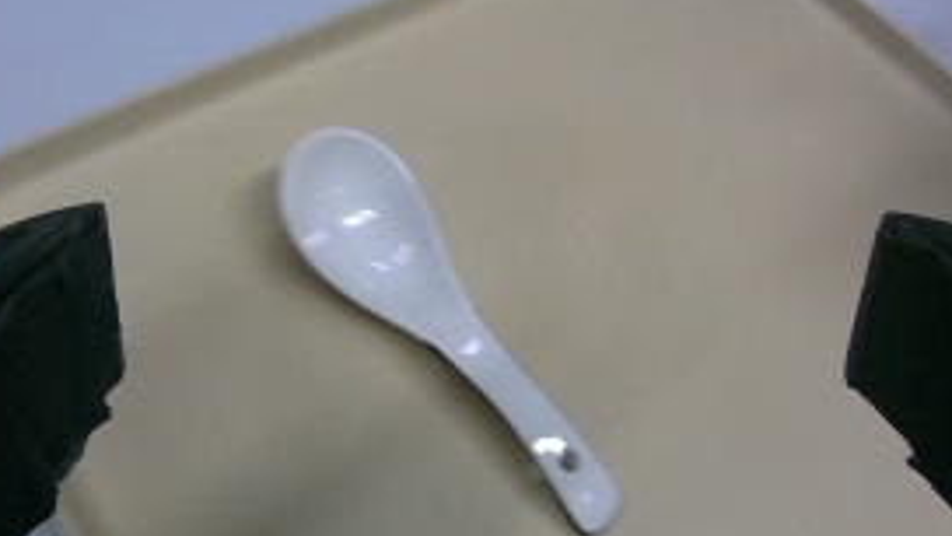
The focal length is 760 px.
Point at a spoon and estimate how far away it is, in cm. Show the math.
Location: (355, 208)
Edges: (298, 141), (607, 527)
Apparent size = sqrt((607 - 298)**2 + (527 - 141)**2) = 494 px
Actual size ~ 13.9 cm
Depth = focal length * actual size / apparent size = 760 * 13.9 / 494 = 21.4 cm
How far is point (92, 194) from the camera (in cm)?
22.9
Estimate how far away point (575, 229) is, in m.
0.26
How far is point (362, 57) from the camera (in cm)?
27.9
